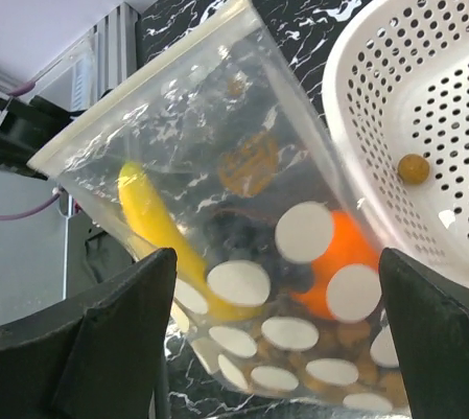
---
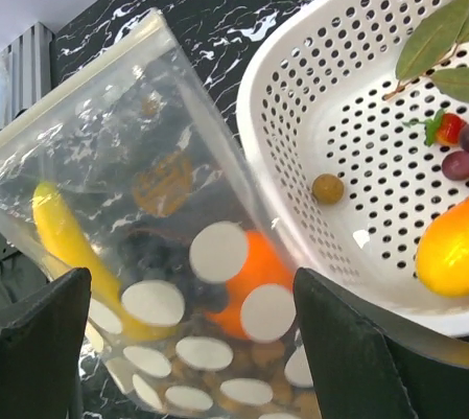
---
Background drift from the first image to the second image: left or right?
left

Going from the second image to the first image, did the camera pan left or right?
left

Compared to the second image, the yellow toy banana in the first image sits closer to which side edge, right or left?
right

